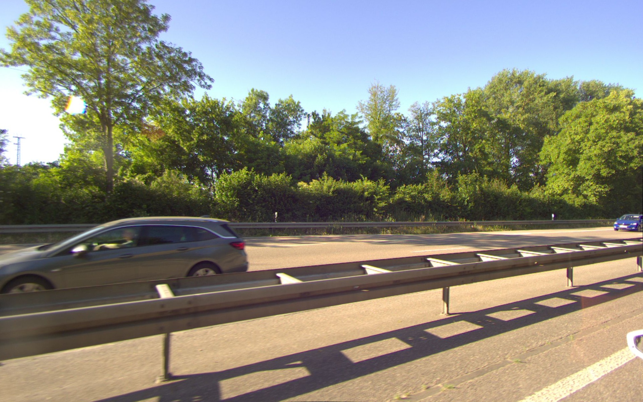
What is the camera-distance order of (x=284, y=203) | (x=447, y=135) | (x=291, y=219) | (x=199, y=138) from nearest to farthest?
(x=291, y=219) < (x=284, y=203) < (x=199, y=138) < (x=447, y=135)

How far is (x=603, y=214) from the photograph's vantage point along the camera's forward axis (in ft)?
140

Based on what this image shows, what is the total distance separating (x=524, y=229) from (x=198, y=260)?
26283 mm

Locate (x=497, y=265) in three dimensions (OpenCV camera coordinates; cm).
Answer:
(286, 99, 544)

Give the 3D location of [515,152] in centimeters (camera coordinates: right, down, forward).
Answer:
(3752, -947, 6452)

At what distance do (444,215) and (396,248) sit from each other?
15.9 m

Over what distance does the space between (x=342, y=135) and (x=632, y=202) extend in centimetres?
4237

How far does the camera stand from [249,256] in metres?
6.95

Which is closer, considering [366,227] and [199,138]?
[366,227]

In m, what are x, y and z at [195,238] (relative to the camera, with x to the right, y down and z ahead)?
(-2.59, 0.68, 6.66)

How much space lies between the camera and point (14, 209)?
1522 cm

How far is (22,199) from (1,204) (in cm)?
84

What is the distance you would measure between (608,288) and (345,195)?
1768 centimetres

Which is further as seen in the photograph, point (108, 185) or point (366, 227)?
point (366, 227)

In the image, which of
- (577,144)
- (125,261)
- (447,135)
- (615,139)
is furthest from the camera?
(447,135)

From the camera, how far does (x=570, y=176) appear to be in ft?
149

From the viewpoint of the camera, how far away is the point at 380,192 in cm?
2416

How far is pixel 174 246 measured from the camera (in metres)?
6.33

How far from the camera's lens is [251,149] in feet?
110

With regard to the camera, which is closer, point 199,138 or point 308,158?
point 199,138

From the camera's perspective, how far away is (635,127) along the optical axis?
1577 inches

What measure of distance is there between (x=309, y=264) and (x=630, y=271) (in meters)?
8.45

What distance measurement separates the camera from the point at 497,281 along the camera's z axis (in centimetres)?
776
